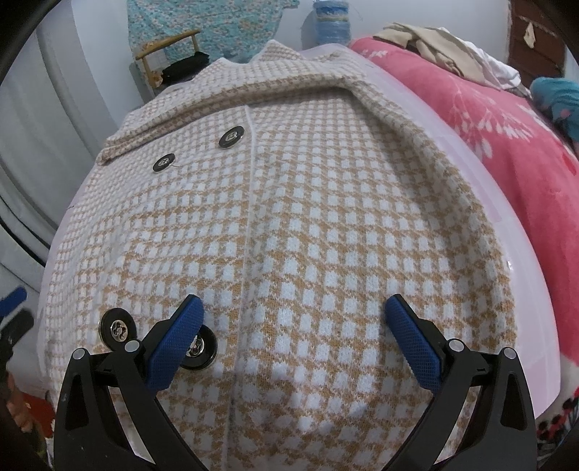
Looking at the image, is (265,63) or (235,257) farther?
(265,63)

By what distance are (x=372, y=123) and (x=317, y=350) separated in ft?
0.628

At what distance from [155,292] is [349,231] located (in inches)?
4.59

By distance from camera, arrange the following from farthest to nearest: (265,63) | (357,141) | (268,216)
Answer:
(265,63)
(357,141)
(268,216)

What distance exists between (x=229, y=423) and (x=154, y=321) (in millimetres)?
66

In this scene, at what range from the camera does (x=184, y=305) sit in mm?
88

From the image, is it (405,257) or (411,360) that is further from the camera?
(405,257)

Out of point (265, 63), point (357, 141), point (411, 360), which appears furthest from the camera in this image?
point (265, 63)

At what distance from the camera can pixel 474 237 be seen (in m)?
0.089

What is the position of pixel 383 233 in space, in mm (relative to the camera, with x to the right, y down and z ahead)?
(50, -3, 118)

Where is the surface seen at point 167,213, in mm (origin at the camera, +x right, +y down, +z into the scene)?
(-91, -18, 143)

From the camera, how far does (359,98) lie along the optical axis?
191 mm

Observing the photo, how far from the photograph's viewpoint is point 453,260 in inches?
3.93

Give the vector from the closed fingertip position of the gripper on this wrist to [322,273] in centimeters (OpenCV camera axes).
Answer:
(1.3, -1.9, -2.1)

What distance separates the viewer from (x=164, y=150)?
0.210 meters

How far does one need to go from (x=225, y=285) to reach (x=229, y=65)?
16.69 inches

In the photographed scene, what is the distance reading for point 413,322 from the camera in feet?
0.249

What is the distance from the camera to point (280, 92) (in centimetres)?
21.8

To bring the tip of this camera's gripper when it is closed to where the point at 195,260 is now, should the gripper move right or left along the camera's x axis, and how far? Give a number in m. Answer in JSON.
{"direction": "left", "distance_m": 0.056}

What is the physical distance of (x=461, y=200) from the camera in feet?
0.328

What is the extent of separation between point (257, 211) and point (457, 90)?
0.302 meters

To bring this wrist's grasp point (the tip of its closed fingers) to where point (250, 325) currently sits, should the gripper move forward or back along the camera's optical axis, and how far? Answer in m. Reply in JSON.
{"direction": "back", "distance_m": 0.034}

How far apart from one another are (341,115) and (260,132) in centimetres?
8.3

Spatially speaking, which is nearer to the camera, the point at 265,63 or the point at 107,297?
the point at 107,297

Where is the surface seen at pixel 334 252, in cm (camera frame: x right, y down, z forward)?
(2.1, 0.7, 11.5)

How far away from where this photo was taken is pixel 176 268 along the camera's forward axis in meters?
0.115

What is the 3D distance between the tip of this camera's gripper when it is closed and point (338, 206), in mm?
61
